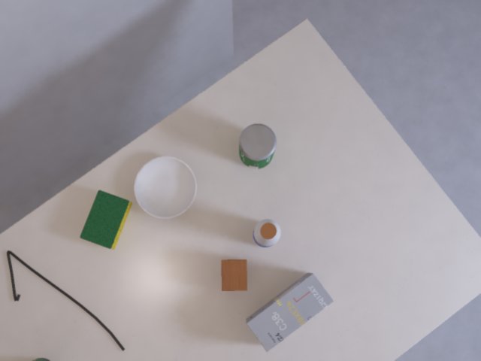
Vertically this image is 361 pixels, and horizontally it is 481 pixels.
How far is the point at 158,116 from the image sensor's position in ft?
7.10

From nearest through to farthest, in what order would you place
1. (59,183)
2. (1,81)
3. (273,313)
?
(273,313) < (1,81) < (59,183)

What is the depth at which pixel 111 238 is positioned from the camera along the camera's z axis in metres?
1.16

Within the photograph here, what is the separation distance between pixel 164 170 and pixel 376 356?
0.58 metres

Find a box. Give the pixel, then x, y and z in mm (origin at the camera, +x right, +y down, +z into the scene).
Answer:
(288, 310), at (92, 248, 1084)

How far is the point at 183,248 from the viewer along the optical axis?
1196mm

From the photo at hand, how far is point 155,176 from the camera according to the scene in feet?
3.98

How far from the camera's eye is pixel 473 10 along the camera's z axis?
87.69 inches

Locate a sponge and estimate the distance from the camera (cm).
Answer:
(106, 219), 116.5 cm

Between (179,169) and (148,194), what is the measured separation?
0.278ft

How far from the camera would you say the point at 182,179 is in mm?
1212

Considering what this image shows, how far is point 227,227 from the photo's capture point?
3.944 feet

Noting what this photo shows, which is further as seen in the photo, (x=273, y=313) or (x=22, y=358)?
(x=22, y=358)

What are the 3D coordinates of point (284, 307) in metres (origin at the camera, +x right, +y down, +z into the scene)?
(0.084, 0.241, 1.085)

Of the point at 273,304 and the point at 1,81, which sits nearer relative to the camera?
the point at 273,304

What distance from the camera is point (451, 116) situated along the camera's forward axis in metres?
2.17

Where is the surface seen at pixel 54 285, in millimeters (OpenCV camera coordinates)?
(-384, 217, 1179)

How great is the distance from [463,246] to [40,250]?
0.88 m

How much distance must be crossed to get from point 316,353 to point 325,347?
20mm
